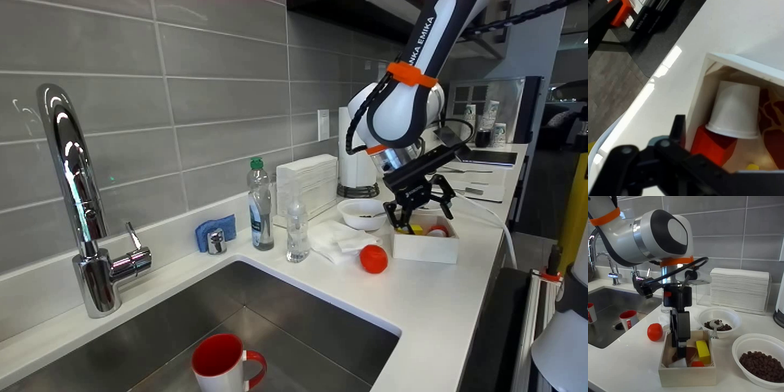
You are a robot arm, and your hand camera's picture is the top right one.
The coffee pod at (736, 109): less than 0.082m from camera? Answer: No
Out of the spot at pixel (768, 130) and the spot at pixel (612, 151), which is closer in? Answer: The spot at pixel (612, 151)
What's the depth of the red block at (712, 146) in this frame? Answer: 0.19m
